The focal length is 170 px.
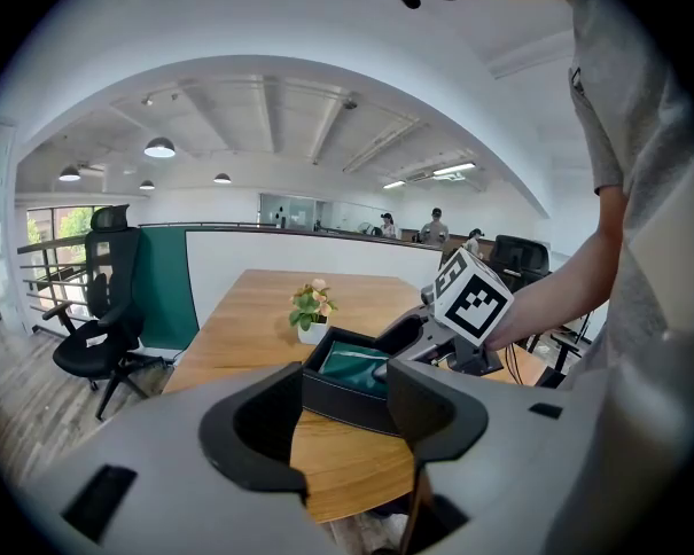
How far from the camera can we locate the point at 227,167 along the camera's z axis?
13.775 feet

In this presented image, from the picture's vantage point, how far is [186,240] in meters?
0.746

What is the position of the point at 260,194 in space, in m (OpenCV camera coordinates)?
(-2.729, -2.655, 4.826)

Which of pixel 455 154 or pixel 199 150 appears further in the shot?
pixel 199 150

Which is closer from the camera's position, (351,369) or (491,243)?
(351,369)

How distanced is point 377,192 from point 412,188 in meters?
1.313

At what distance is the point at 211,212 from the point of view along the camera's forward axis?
14.801 ft

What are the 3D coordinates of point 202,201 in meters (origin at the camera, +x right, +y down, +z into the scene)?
(-4.648, -2.462, 4.290)

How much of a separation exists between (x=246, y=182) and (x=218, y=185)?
3.083 ft

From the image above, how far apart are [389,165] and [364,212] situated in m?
1.775

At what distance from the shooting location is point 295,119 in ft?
10.363

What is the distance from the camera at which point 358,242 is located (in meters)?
1.083

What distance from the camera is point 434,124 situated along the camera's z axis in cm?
118.2

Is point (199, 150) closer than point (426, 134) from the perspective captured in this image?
No

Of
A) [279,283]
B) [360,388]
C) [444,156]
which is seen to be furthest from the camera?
[444,156]

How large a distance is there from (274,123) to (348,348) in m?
5.316

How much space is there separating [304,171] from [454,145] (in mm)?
4311

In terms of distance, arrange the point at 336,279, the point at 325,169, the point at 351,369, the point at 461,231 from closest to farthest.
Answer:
the point at 351,369, the point at 336,279, the point at 461,231, the point at 325,169

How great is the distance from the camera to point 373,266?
1169mm

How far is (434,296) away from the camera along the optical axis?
0.201 meters

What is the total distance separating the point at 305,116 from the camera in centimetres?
303.7

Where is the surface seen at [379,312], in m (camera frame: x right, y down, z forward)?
(0.120, 0.131, 0.634)

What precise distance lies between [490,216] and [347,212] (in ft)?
13.942
